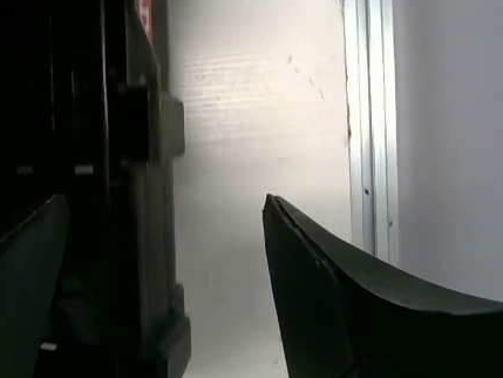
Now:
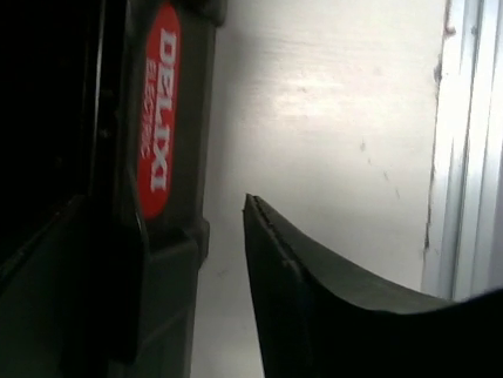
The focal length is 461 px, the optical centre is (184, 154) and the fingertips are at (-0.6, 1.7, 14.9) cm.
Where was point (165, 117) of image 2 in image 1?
out of view
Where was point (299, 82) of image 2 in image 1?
[232, 8]
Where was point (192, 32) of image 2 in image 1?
out of view
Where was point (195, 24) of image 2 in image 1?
out of view
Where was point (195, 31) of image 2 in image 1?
out of view
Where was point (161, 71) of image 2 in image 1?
out of view
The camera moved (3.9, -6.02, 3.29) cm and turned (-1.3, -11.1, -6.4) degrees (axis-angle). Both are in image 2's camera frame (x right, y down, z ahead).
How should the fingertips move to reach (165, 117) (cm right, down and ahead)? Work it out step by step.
Same point in image 1: out of view, so can't triangulate
Depth by eye ≈ 16.3 cm
Right of the camera = (x - centre x) · depth / focal length = (165 - 184) · 16.3 / 461 = -0.7 cm
Down from the camera = (y - centre y) · depth / focal length = (117 - 154) · 16.3 / 461 = -1.3 cm
Offset = (right, down, depth) - fingertips = (-0.7, -1.3, 16.3) - (-0.6, 1.7, 14.9) = (-0.1, -3.0, 1.4) cm
Between the fingers? no
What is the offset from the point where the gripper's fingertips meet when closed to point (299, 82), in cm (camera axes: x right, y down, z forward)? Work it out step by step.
Same point in image 1: (232, 8)
Lens distortion: small
With the camera's turn undone = (232, 8) rotated by (1.3, 11.1, 6.4) degrees = (344, 1)
Disparity in y = 1 - 82 = -81 px
Pixels from centre = 1 - 154 = -153 px
Depth = (focal length · move down - pixels from centre · move ahead) / disparity = (461 · (-6.02) - (-153) · 3.29) / (-81) = (-2775.22 - (-503.37)) / (-81) = -2271.85 / (-81) = 28.0 cm
Right of the camera = (x - centre x) · depth / focal length = (299 - 184) · 28.0 / 461 = 7.0 cm
Down from the camera = (y - centre y) · depth / focal length = (82 - 154) · 28.0 / 461 = -4.4 cm
Offset = (right, down, depth) - fingertips = (7.0, -4.4, 28.0) - (-0.6, 1.7, 14.9) = (7.6, -6.1, 13.1) cm
Between the fingers? no
